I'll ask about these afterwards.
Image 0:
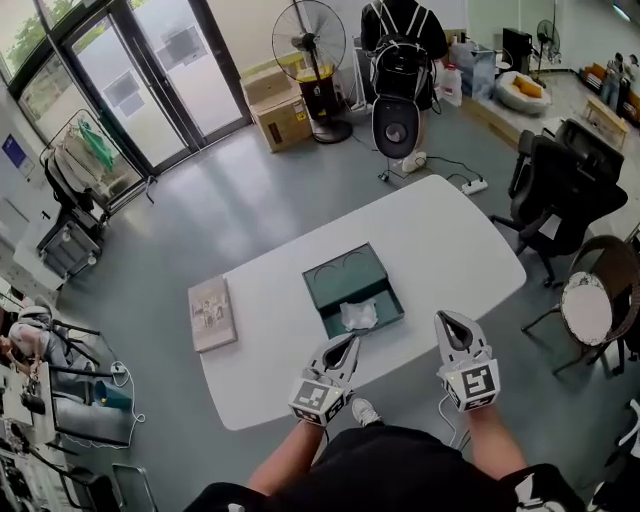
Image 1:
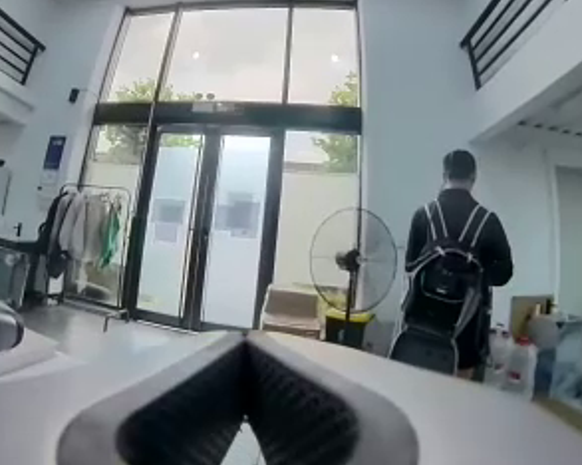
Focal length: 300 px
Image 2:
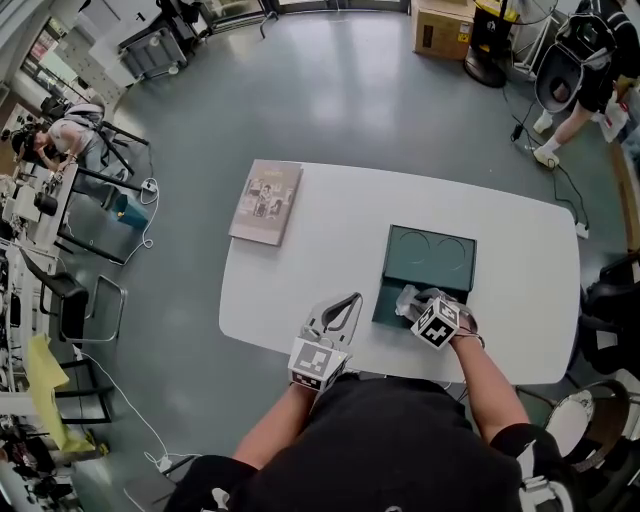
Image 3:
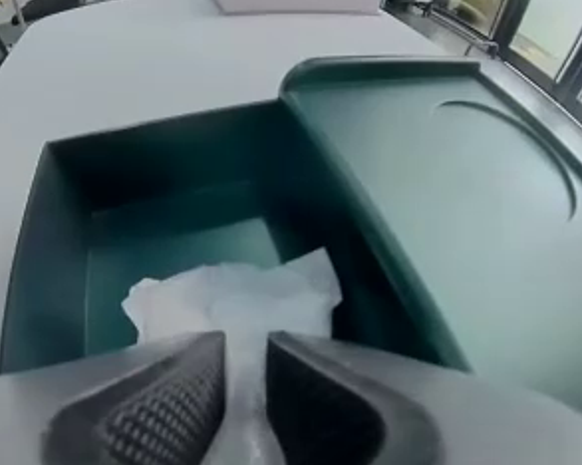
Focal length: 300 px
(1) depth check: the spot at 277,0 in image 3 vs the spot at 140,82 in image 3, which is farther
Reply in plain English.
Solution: Comparing the spot at 277,0 in image 3 with the spot at 140,82 in image 3, the object at greater depth is the spot at 277,0 in image 3.
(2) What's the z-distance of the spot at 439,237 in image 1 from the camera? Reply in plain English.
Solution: From where the picture was taken, the spot at 439,237 in image 1 is about 1.42 meters away.
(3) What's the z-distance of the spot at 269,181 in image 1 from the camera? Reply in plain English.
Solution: The camera is separated from the spot at 269,181 in image 1 by 3.46 meters.
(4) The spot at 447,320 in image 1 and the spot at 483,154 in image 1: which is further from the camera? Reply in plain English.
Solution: When the spot at 447,320 in image 1 and the spot at 483,154 in image 1 are compared by camera distance, the farther is the spot at 483,154 in image 1.
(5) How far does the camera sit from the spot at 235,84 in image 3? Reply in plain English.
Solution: From where the picture was taken, the spot at 235,84 in image 3 is about 0.25 meters away.
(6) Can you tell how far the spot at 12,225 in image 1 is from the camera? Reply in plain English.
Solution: In camera coordinates, the spot at 12,225 in image 1 has a depth of 3.01 meters.
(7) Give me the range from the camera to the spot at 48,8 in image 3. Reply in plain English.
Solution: Seen from the camera, the spot at 48,8 in image 3 lies at a depth of 1.15 meters.
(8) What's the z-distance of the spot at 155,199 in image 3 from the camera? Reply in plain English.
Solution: The picture puts the spot at 155,199 in image 3 at a depth of 0.19 meters.
